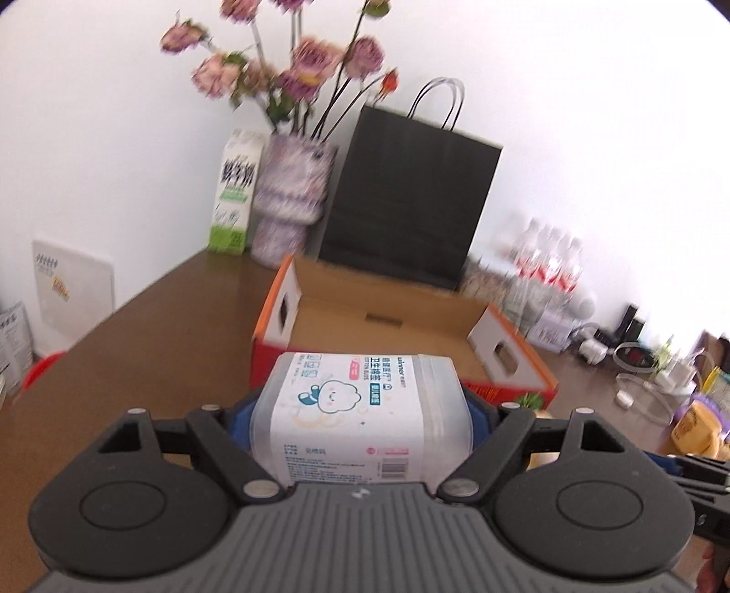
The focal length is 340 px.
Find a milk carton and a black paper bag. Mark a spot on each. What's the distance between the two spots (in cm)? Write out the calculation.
Milk carton: pixel (242, 155), depth: about 54.9 cm
Black paper bag: pixel (414, 182), depth: about 55.1 cm
Offset in the image plane: about 31.3 cm
Depth offset = 55.1 - 54.9 = 0.2 cm
Straight-line distance = sqrt(offset in the image plane^2 + depth offset^2) = sqrt(31.3^2 + 0.2^2) = 31.3 cm
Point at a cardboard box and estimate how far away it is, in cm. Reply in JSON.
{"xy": [318, 307], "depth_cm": 50.7}
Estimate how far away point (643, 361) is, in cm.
68.1
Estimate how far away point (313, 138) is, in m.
0.520
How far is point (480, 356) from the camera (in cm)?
49.9
